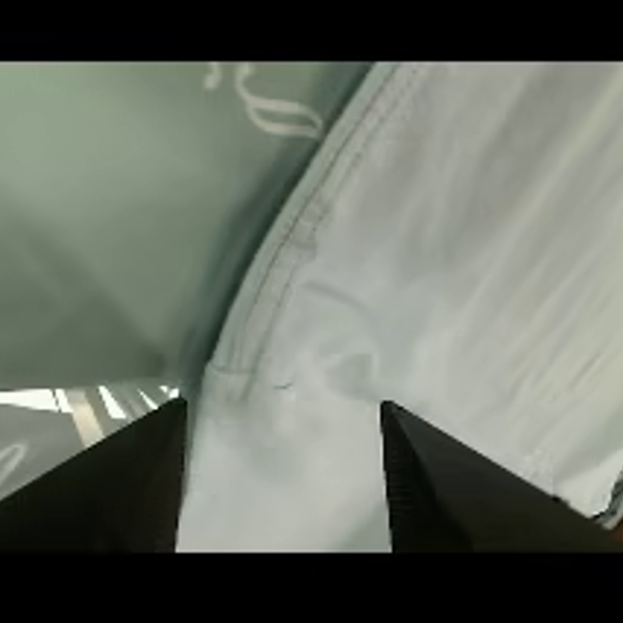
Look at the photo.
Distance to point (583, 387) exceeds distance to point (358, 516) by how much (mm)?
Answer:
106 millimetres.
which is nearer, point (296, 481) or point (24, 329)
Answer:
Point (24, 329).
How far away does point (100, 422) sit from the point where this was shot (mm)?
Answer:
178 millimetres.
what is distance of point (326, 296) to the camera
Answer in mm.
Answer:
208 millimetres.
